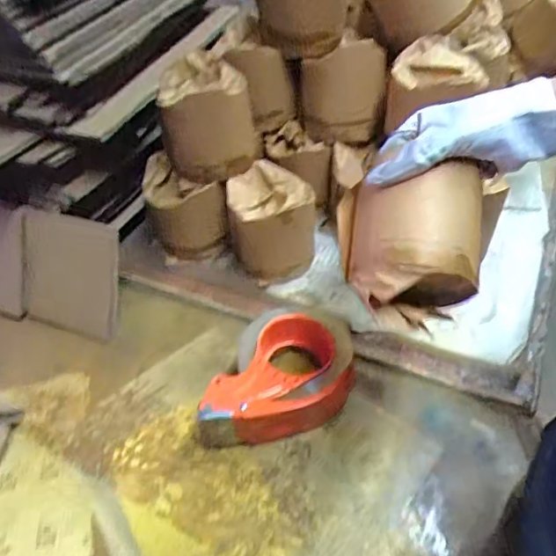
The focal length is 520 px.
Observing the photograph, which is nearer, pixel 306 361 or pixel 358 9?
pixel 306 361

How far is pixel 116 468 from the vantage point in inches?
19.73

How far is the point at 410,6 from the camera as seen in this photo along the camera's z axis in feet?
2.072

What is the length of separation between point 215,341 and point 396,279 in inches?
11.47

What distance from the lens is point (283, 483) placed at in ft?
1.581

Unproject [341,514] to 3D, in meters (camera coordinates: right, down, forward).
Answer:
(0.057, 0.210, 0.460)

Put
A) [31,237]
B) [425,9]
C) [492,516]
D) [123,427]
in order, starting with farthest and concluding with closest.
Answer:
[425,9], [31,237], [123,427], [492,516]

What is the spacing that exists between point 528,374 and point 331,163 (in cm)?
33.5

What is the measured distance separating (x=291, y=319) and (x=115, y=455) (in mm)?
221

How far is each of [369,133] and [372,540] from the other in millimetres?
442

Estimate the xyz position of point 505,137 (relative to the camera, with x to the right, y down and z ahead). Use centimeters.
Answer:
(16.8, -10.4, 38.2)

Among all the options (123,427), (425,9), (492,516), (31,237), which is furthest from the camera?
(425,9)

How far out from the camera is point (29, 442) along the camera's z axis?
53.5 centimetres

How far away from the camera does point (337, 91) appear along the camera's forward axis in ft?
2.307

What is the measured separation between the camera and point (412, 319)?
0.385m

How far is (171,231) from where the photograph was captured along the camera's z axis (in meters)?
0.661

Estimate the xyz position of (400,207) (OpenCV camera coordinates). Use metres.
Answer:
(0.093, -0.054, 0.393)

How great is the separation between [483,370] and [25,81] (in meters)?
0.557

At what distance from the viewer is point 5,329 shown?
0.642 m

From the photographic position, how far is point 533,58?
0.805 metres

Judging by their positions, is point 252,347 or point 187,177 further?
point 187,177

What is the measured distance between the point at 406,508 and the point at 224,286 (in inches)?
13.11

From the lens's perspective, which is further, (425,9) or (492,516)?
(425,9)
